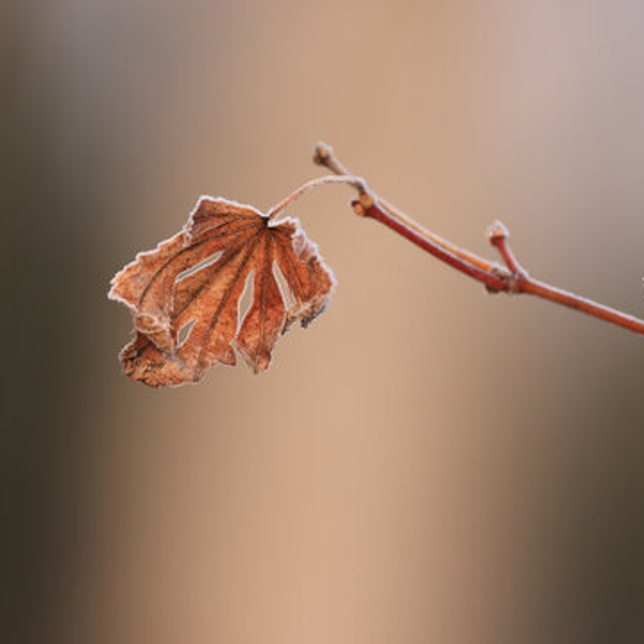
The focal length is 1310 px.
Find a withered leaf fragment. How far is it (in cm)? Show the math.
Pixel: (217, 292)
Opposite edges: (120, 355), (312, 242)
Apparent span = sqrt((312 - 120)**2 + (355 - 242)**2) = 223 px
Actual span ~ 3.9 cm
Depth = focal length * actual span / apparent span = 1310 * 3.9 / 223 = 22.9 cm
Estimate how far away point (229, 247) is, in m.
0.235
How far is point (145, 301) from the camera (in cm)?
22.3
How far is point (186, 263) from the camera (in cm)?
23.1
